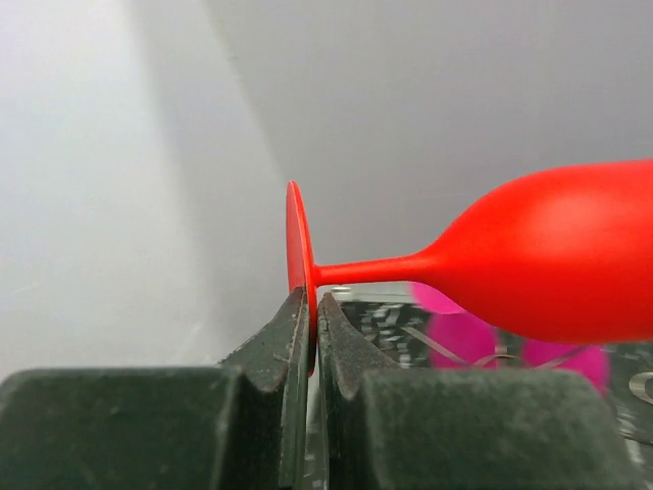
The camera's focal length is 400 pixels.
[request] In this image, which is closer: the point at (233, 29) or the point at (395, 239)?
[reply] point at (233, 29)
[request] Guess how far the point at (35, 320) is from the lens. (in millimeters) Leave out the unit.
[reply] 307
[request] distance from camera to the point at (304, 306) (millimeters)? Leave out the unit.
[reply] 122
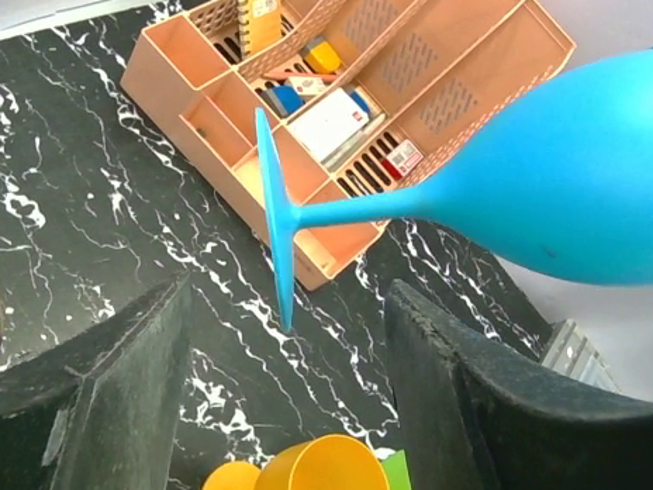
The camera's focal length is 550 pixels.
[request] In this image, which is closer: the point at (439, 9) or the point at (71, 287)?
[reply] point at (71, 287)
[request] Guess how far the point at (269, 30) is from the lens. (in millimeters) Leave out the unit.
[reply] 707
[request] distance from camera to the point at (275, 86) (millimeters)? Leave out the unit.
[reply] 736
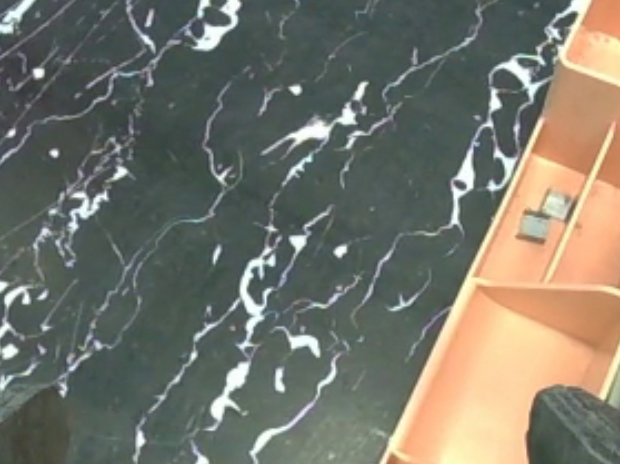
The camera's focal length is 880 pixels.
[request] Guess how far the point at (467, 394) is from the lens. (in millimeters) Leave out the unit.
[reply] 362
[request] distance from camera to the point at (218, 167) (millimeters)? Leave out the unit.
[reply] 439
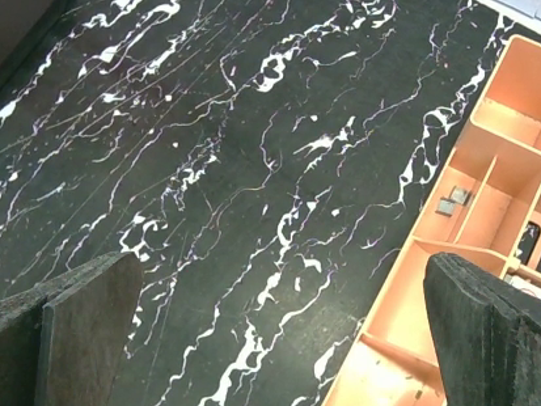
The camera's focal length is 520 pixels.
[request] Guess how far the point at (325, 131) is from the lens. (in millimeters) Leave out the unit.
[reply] 457
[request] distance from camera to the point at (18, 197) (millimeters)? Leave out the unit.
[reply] 465
